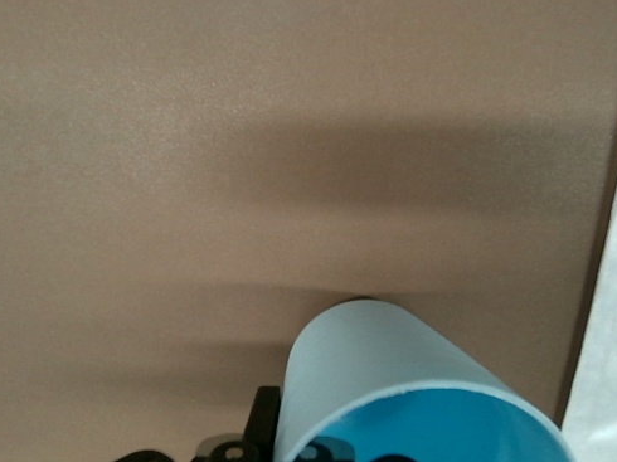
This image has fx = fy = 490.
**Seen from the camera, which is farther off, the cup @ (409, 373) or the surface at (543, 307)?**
The surface at (543, 307).

